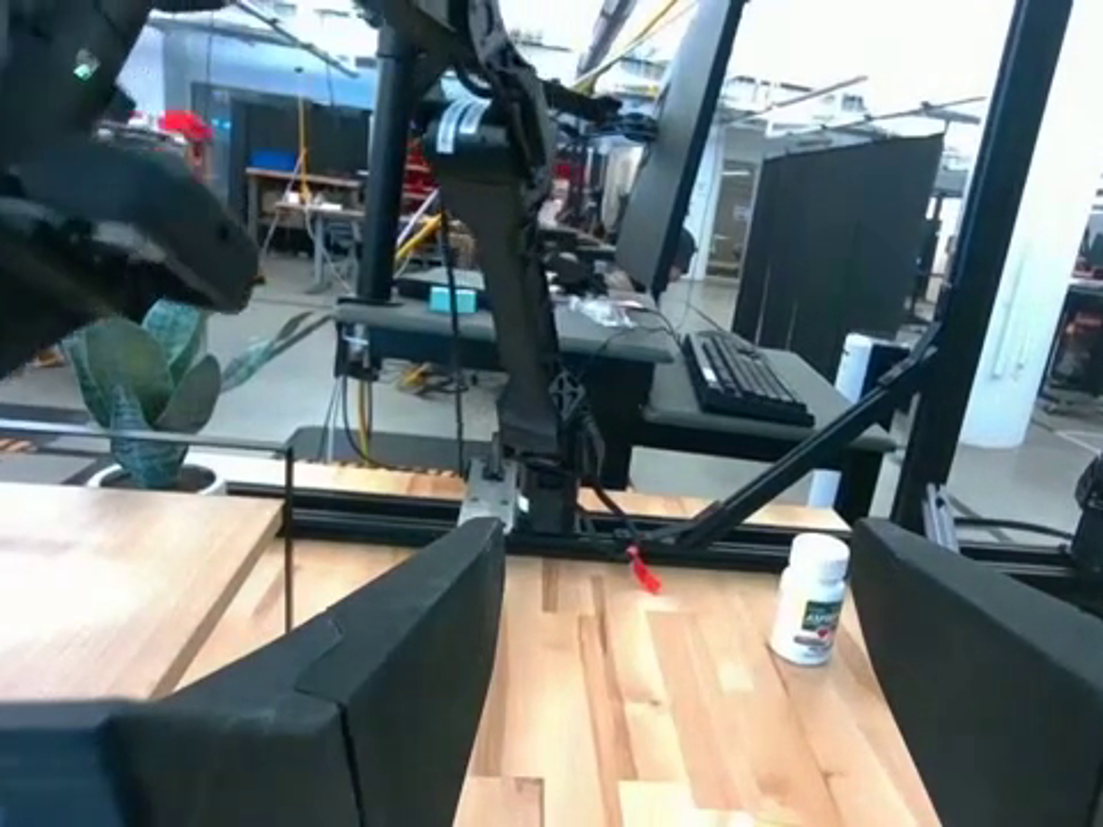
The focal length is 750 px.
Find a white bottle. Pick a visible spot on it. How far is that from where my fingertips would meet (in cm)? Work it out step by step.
Where the fingertips would meet: pixel (682, 551), depth ≈ 11.0 cm
White bottle: pixel (812, 600), depth ≈ 56.9 cm
Forward = object depth − fingertip depth = 56.9 − 11.0 = 45.9 cm
Right of the fingertips ≈ 14.2 cm
Down from the fingertips ≈ 11.9 cm
Distance = √(forward² + right² + down²) = √(45.9² + 14.2² + 11.9²) = 49.5 cm
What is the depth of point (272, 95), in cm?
428.3
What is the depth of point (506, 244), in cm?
51.0
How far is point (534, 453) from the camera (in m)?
0.66
